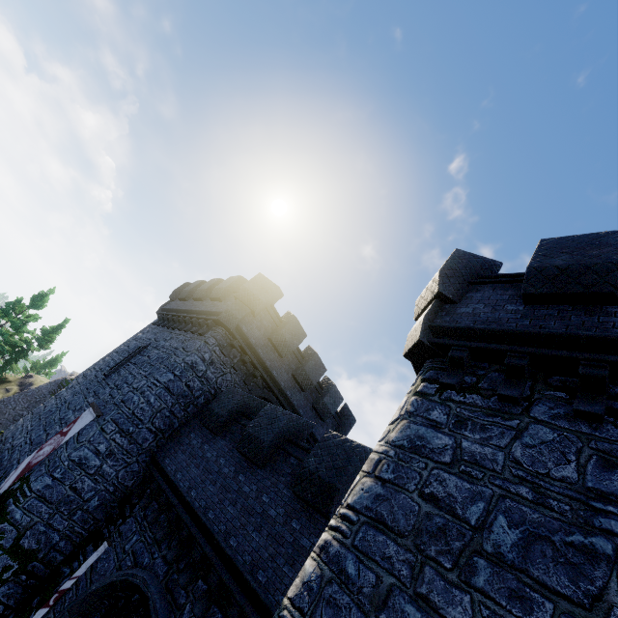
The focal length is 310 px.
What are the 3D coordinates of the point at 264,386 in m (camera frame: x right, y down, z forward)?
(-2.33, 4.04, 16.05)

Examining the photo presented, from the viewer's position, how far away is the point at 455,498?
4.39 m

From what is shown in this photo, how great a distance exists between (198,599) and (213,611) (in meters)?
0.49

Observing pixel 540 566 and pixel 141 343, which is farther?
pixel 141 343

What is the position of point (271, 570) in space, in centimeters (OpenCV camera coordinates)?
(-83, 580, 686)

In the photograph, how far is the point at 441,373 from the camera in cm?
636

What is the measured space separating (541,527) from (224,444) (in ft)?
31.6

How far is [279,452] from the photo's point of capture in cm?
959

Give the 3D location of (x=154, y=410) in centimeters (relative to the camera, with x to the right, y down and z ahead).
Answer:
(-627, 415, 1259)

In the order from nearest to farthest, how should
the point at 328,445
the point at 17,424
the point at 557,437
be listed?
1. the point at 557,437
2. the point at 328,445
3. the point at 17,424

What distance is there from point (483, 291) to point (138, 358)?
53.4 ft

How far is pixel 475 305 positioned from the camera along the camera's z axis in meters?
6.88

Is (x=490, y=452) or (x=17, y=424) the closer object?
(x=490, y=452)

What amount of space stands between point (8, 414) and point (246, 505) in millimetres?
35202

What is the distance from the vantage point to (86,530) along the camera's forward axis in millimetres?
11148

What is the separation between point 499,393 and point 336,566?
368cm

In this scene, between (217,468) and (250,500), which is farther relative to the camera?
(217,468)

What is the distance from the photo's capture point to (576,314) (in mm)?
5453

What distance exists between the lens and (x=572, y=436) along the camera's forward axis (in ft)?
14.3

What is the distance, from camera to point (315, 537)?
7.02 meters

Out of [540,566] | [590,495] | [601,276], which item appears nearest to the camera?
[540,566]

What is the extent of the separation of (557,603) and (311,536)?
5.11 metres

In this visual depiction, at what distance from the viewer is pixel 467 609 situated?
3441 mm
